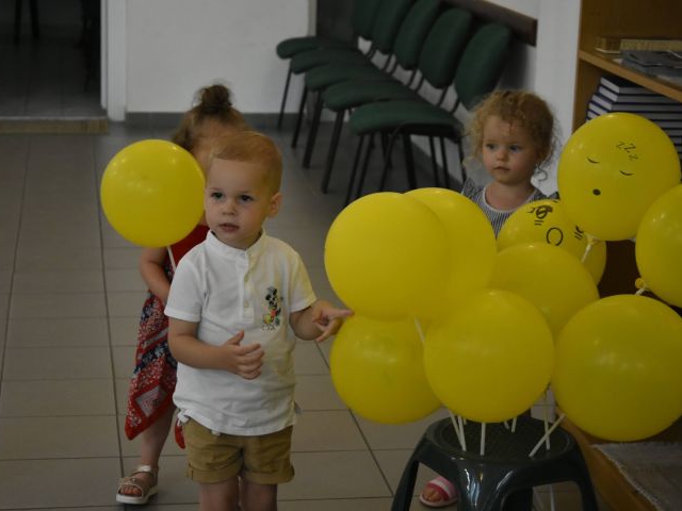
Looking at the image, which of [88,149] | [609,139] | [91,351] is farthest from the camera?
[88,149]

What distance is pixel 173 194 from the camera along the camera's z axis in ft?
6.96

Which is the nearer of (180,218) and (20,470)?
(180,218)

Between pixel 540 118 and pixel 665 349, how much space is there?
3.19 feet

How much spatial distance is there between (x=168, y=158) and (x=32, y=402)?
4.33ft

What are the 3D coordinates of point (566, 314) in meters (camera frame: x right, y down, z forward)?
(0.38, 0.10, 1.93)

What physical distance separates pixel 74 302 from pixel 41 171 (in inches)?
78.9

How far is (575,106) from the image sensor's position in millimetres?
2937

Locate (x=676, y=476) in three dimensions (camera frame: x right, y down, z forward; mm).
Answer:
(796, 525, 2715)

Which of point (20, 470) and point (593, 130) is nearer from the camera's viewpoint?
point (593, 130)

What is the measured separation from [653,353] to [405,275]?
1.34ft

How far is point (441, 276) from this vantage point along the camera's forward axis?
172 cm

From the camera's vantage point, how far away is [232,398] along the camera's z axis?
6.80ft

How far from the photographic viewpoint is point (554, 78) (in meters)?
3.78

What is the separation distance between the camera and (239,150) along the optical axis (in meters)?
2.01

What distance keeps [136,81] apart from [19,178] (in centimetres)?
159

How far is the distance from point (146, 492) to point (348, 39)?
7116mm

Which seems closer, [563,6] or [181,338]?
[181,338]

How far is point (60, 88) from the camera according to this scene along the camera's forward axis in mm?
8065

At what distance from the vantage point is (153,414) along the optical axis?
259cm

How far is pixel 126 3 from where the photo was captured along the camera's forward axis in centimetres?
690

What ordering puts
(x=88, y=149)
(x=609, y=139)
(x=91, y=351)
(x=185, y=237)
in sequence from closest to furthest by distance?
1. (x=609, y=139)
2. (x=185, y=237)
3. (x=91, y=351)
4. (x=88, y=149)

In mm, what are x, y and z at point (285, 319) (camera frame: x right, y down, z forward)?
(-103, 119, 2101)
